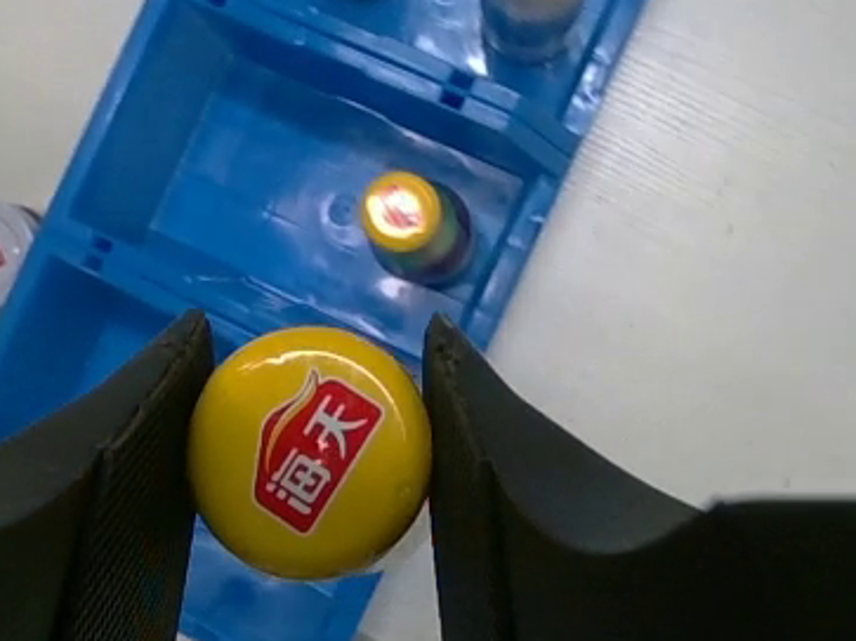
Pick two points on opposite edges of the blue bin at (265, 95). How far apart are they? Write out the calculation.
Physical span ≈ 24.4 cm
Edges: (111, 73), (524, 262)
Span in the image = √((524 − 111)² + (262 − 73)²) = 454 px
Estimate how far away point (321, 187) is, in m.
0.58
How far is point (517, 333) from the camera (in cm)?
55.4
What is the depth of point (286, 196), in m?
0.58
